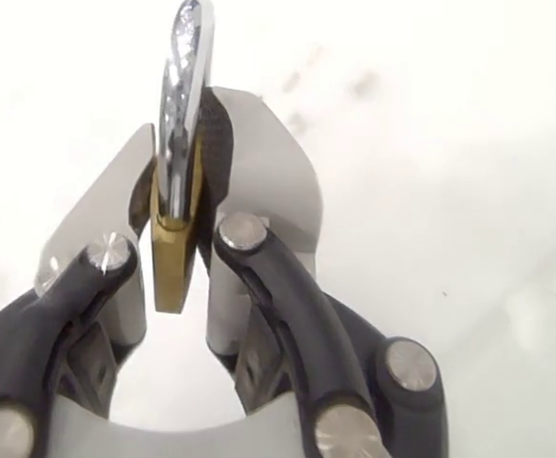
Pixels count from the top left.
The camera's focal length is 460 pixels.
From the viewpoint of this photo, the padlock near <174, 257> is 10.1cm away.
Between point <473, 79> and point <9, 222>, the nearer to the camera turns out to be point <473, 79>.
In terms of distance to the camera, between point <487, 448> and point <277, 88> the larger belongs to point <277, 88>.
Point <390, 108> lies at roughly 16.1cm from the camera.
